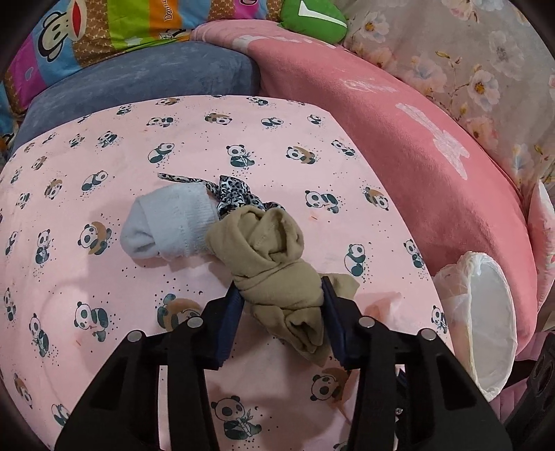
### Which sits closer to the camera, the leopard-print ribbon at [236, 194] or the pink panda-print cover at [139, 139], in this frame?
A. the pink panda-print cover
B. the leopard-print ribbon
B.

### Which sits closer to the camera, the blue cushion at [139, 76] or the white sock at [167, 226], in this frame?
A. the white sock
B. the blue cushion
A.

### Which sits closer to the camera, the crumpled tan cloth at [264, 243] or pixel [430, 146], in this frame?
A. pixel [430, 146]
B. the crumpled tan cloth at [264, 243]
B.

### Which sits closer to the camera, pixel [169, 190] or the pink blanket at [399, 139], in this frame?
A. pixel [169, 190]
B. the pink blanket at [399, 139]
A.

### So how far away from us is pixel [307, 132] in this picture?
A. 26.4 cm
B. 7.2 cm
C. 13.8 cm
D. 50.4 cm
A.

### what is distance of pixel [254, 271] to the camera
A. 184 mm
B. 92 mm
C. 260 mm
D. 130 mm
B.

